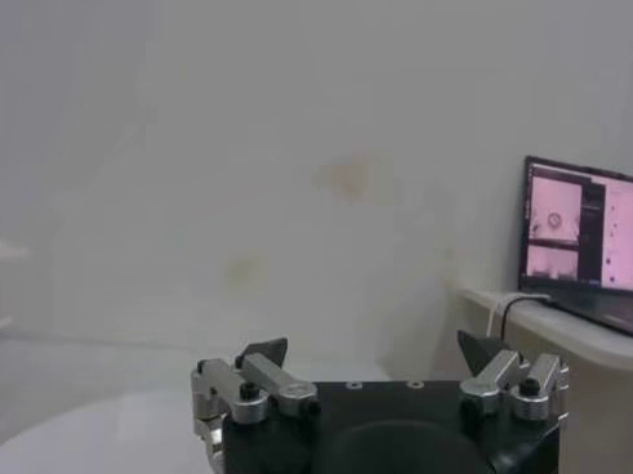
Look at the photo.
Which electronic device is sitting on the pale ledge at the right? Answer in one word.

Laptop

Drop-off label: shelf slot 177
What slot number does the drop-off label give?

The drop-off label gives slot 177.

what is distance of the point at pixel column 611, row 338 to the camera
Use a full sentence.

From where the picture was taken, the point at pixel column 611, row 338 is about 492 millimetres away.

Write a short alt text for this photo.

A robot gripper in front of a stained pale wall, with a lit screen off to the right.

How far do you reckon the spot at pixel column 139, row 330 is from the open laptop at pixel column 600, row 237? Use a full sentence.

Between the spot at pixel column 139, row 330 and the open laptop at pixel column 600, row 237, the distance is 865 millimetres.

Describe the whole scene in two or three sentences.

A black gripper with silver metal linkages reaches in from the bottom of the view, facing a pale wall with a few faint brownish stains. A white rounded surface is at the lower left, and a computer with a pinkish lit screen rests on a pale ledge at the right.

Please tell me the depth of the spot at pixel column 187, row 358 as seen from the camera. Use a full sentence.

The z-distance from the camera to the spot at pixel column 187, row 358 is 669 millimetres.

